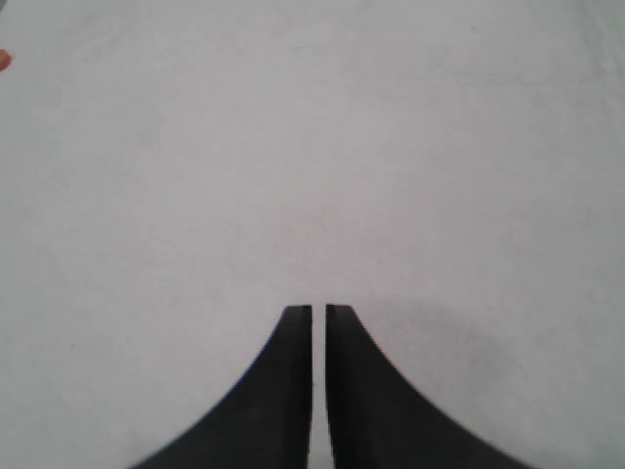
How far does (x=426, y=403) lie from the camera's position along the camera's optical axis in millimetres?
75

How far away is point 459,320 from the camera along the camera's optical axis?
0.695ft

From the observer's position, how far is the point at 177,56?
0.351 metres

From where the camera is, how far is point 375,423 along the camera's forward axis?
0.069 meters

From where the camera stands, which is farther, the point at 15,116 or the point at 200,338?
the point at 15,116

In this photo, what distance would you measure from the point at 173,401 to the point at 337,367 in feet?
0.455

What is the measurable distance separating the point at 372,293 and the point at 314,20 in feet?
0.751

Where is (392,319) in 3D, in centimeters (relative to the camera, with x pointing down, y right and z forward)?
(4.7, 3.5, 21.5)

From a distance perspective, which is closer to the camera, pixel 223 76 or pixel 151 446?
pixel 151 446

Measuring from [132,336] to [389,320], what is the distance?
11.7 cm

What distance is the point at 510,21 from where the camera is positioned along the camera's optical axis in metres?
0.324

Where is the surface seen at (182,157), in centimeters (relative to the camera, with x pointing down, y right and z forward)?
(-3.3, -7.8, 28.9)

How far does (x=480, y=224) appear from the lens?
0.240m

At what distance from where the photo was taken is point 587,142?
262mm

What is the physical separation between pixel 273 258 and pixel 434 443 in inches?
7.18

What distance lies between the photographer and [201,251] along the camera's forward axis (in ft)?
0.813

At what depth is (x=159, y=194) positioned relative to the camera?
27.2cm

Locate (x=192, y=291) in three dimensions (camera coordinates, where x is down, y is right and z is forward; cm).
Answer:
(3.8, -5.8, 23.4)

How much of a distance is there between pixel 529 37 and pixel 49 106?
12.46 inches

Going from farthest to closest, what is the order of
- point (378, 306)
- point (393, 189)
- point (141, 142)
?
1. point (141, 142)
2. point (393, 189)
3. point (378, 306)

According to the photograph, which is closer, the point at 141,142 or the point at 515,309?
the point at 515,309

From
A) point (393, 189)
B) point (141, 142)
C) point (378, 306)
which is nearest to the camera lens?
point (378, 306)
